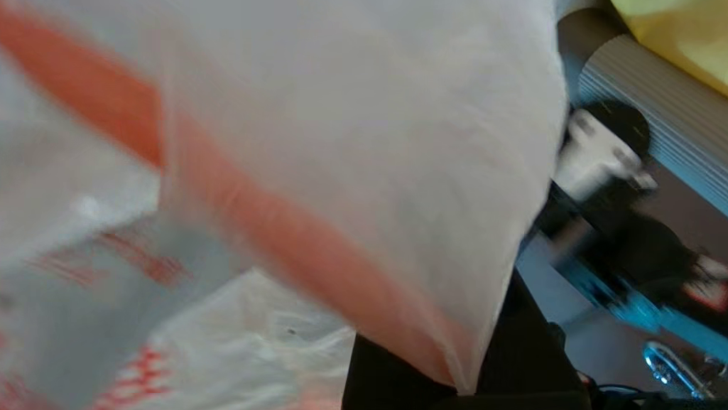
What's the depth to the spot at pixel 652,80? No need to be exact.
712 mm
Which sits closer to the camera, the spot at pixel 584,12 or the spot at pixel 673,91, in this frame?
the spot at pixel 673,91
Along the viewing direction, how far away is the spot at pixel 585,15? No need to be exact.
811 mm
camera to the spot at pixel 687,21 longer than camera to the spot at pixel 583,23? Answer yes or no.
no
What's the depth to the spot at pixel 576,5? No need to be exact.
828 mm
